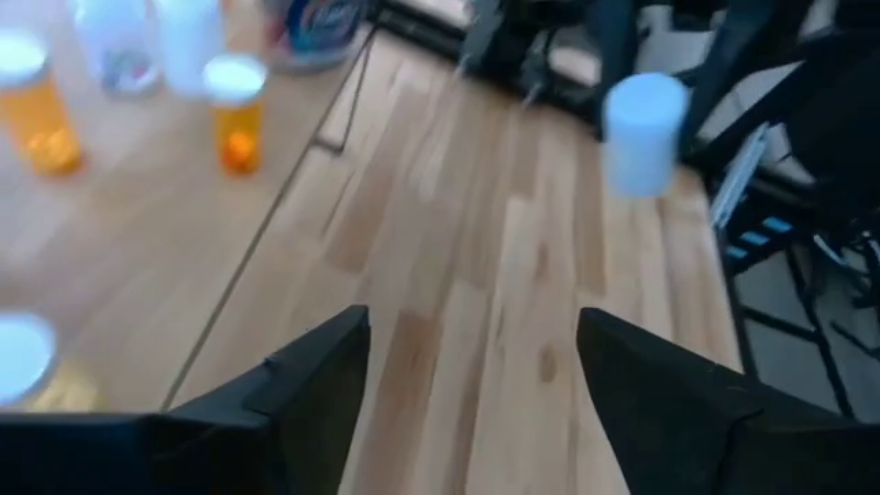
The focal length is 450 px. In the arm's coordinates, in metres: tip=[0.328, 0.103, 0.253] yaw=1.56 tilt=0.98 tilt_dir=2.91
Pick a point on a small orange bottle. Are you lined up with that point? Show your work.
Small orange bottle: pixel (237, 73)
Where the gripper would land, going straight down: (340, 474)
Gap right in the picture ≈ -0.096 m
Gap up in the picture ≈ 0.142 m
Picture right, in the arm's axes = (cos(yaw), sin(yaw)) = (cos(1.56), sin(1.56)) = (0.011, 1.000)
Picture up, in the arm's axes = (-sin(yaw), cos(yaw)) = (-1.000, 0.011)
Move = gap right · picture right + gap up · picture up = -0.096 · (0.011, 1.000) + 0.142 · (-1.000, 0.011) = (-0.143, -0.094) m
Target = tip + move = (0.328, 0.103) + (-0.143, -0.094) = (0.185, 0.009) m
Length of the move = √((-0.143)² + (-0.094)²) = 0.171 m
Lined up (within 0.02 m)? 0.171 ≥ 0.02, so no
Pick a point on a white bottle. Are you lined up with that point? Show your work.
White bottle: pixel (184, 32)
Where the gripper would land, going straight down: (340, 474)
Gap right in the picture ≈ -0.135 m
Gap up in the picture ≈ 0.189 m
Picture right, in the arm's axes = (cos(yaw), sin(yaw)) = (cos(1.56), sin(1.56)) = (0.011, 1.000)
Picture up, in the arm's axes = (-sin(yaw), cos(yaw)) = (-1.000, 0.011)
Move = gap right · picture right + gap up · picture up = -0.135 · (0.011, 1.000) + 0.189 · (-1.000, 0.011) = (-0.190, -0.133) m
Target = tip + move = (0.328, 0.103) + (-0.190, -0.133) = (0.138, -0.030) m
Length of the move = √((-0.190)² + (-0.133)²) = 0.232 m
Lined up (within 0.02 m)? 0.232 ≥ 0.02, so no
